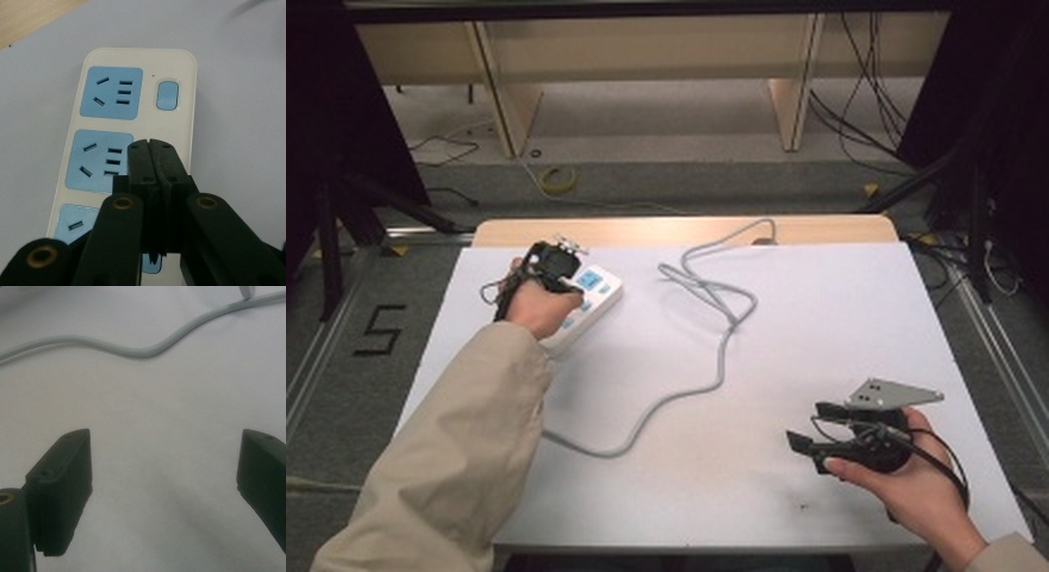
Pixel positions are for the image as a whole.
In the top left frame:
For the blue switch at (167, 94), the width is 1.2 cm.
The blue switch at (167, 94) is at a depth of 14.9 cm.
